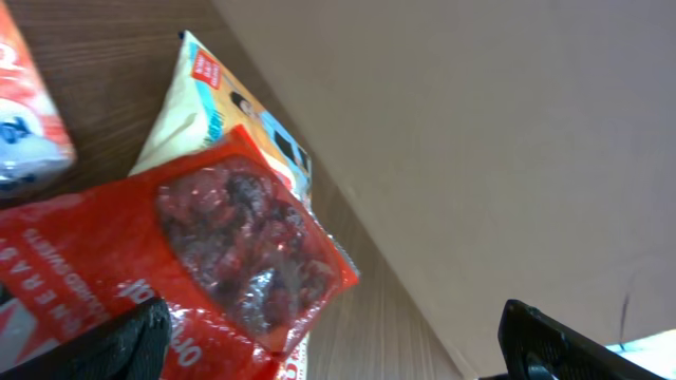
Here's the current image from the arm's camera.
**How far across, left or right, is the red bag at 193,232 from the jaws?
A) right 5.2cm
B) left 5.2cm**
B

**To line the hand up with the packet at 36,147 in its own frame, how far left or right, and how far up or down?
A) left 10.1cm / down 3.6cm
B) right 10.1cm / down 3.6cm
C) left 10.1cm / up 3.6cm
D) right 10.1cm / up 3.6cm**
C

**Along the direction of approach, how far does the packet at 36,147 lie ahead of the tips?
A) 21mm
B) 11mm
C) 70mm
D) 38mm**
D

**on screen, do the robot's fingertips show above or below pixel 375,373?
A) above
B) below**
A

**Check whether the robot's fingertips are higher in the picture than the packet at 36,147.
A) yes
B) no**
B

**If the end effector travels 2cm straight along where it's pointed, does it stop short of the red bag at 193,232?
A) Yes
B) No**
A

